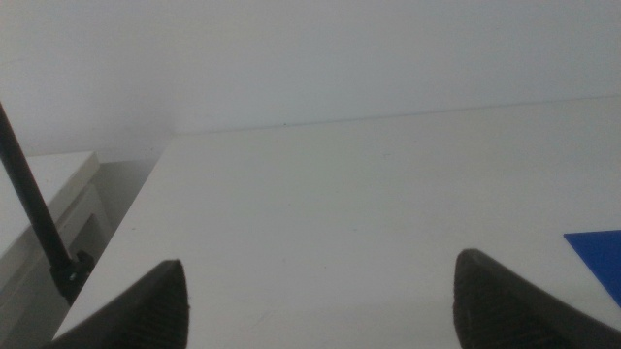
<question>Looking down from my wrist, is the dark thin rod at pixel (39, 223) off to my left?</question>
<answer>Yes</answer>
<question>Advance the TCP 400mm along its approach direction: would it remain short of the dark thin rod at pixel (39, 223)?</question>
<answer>No</answer>
